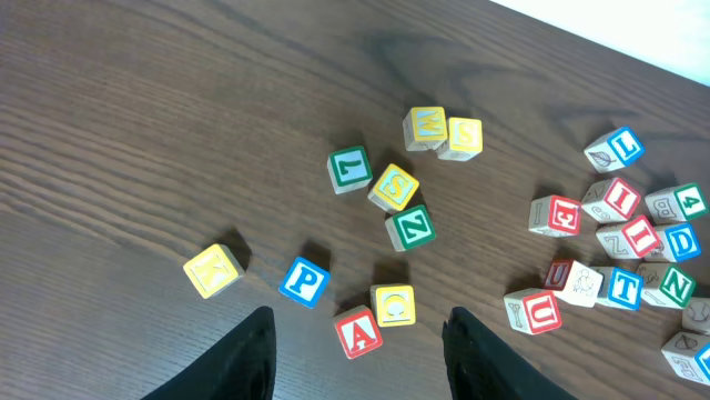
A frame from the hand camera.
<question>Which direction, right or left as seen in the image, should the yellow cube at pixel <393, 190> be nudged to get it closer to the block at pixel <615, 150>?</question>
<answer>right</answer>
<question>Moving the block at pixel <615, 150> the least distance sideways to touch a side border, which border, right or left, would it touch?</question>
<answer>right</answer>
